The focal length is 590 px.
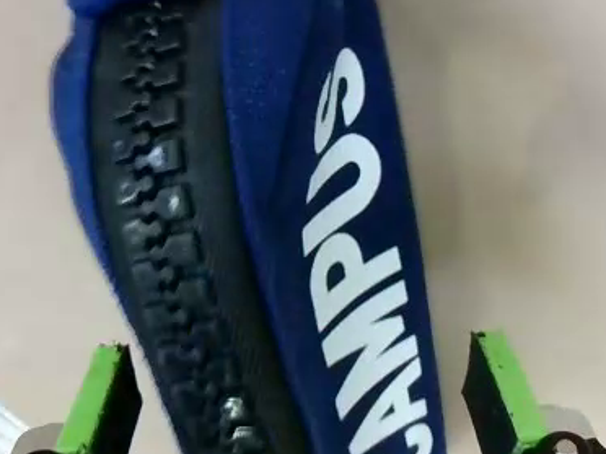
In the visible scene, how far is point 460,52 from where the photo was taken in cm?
16.2

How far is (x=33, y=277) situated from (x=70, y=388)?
0.189ft

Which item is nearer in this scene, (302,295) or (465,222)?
(302,295)

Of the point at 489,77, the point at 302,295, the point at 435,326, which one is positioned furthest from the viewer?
the point at 435,326

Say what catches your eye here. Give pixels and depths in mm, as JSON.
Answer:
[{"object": "pouch", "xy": [298, 391], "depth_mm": 122}]

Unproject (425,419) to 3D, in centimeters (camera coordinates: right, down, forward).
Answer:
(4.4, 6.8, 20.0)

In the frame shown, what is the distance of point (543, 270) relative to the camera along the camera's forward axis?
0.19 metres

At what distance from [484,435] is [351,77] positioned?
0.306 ft

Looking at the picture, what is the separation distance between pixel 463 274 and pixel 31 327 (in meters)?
0.17

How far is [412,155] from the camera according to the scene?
177 millimetres

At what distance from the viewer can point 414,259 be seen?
183 millimetres

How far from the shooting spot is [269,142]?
10.6cm

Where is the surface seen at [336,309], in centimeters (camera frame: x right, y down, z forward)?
(0.9, 2.3, 16.1)

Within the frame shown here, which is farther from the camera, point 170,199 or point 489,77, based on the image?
point 489,77

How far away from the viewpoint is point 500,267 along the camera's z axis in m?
0.19

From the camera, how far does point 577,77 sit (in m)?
0.16

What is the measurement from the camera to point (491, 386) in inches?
4.77

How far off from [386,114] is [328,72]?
42mm
